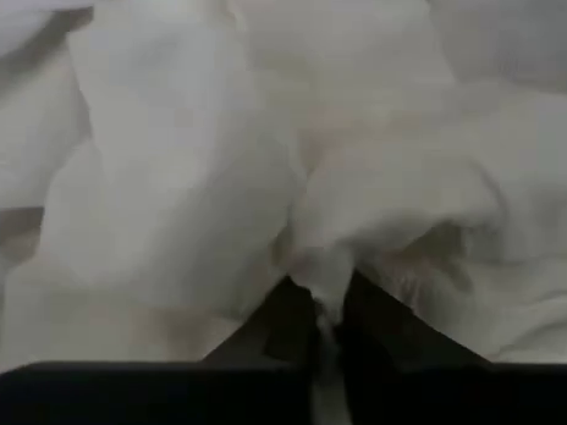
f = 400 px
Is the point at (290, 302) nearer to the point the photo was taken from than the point at (281, 61)?
yes
What is the distance between the point at (379, 94) and the point at (290, 302), measured point to point (inches)? Tell me briefly.
About 3.1 inches.
I need to know if the point at (549, 153) is closer than 8 inches to the camera.
yes
Give me the direct distance from the point at (495, 159) to the point at (281, 61). (Unit: inches) Tell me briefly.
Around 2.8 inches.
